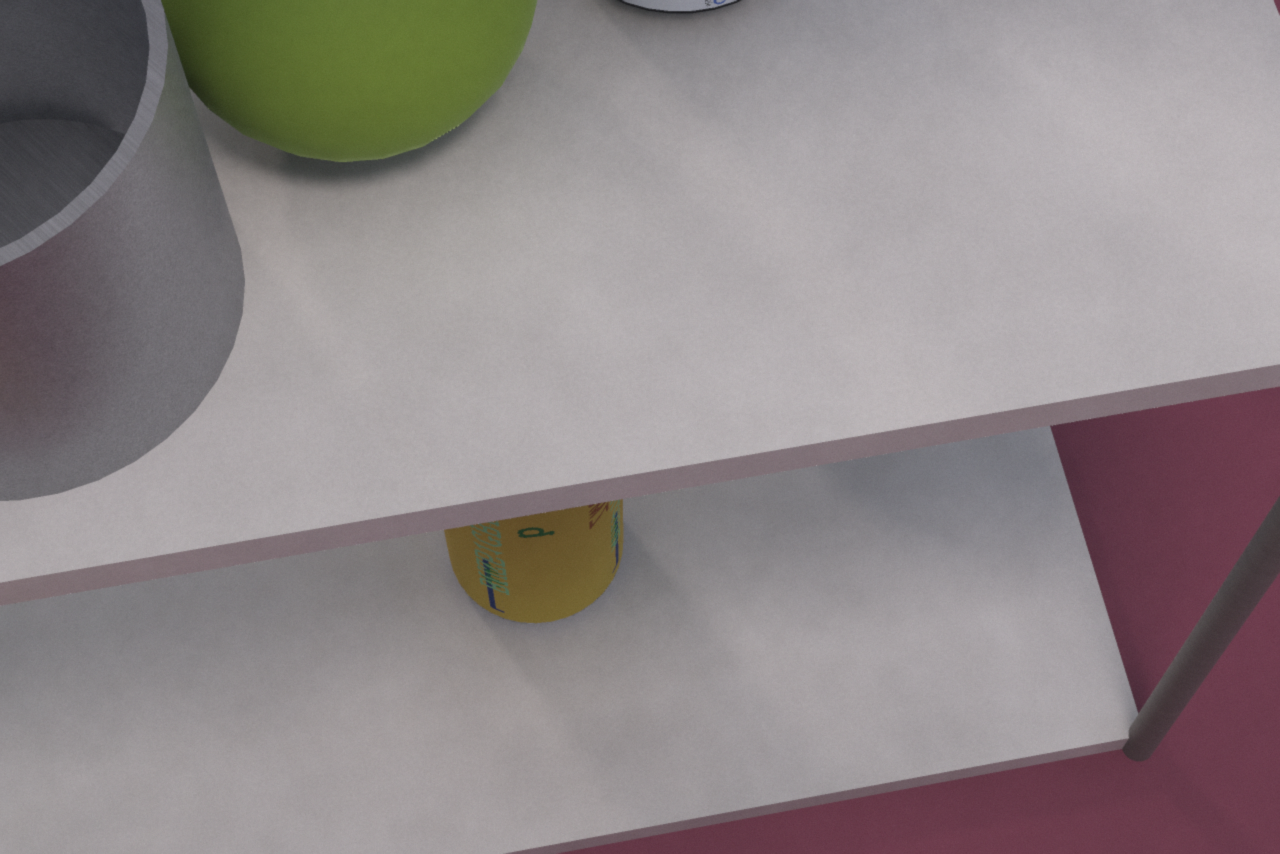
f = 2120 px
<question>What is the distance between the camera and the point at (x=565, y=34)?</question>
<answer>The depth is 44 centimeters.</answer>
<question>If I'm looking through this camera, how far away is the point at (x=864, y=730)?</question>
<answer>About 62 centimeters from the camera.</answer>
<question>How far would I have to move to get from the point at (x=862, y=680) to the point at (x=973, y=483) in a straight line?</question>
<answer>approx 7 centimeters</answer>
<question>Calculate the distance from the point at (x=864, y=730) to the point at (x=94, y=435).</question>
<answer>Estimated: 30 centimeters.</answer>
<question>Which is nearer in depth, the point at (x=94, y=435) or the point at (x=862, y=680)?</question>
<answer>That's the point at (x=94, y=435).</answer>
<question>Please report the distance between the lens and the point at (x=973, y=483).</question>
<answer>Somewhere near 66 centimeters.</answer>
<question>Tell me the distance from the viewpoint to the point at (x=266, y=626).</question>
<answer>That's 64 centimeters.</answer>
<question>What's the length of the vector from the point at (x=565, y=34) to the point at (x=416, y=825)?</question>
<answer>26 centimeters</answer>
